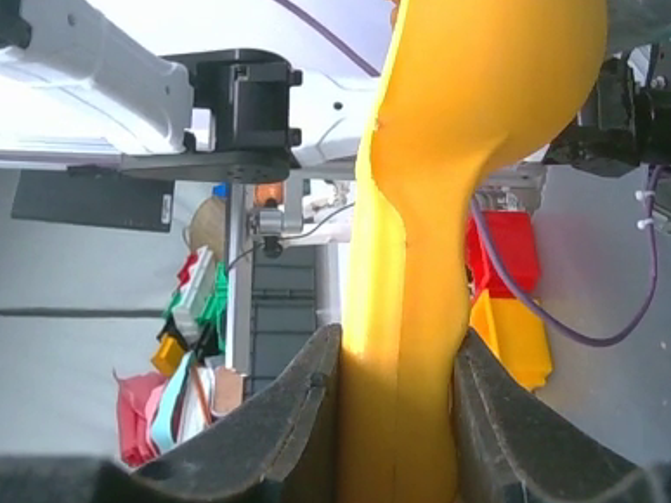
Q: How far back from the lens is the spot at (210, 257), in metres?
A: Estimated at 3.241 m.
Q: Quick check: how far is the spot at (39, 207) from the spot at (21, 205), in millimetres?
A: About 21 mm apart.
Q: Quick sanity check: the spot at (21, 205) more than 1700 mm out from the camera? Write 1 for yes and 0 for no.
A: 0
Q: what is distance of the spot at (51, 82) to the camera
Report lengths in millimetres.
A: Maybe 399 mm.
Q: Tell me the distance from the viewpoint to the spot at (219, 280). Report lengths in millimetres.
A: Maybe 3177 mm.
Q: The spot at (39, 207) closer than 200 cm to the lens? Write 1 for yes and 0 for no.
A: 1
